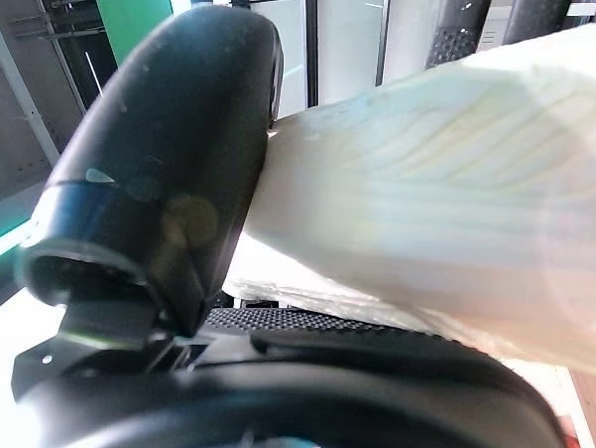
> The pale stalk located at (440, 195) — depth in cm? Roughly is fine. Just the number.
8
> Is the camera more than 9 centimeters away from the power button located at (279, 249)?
not visible
> Which lies at a shorter distance from the camera: point (562, 225) or point (85, 215)?
point (85, 215)
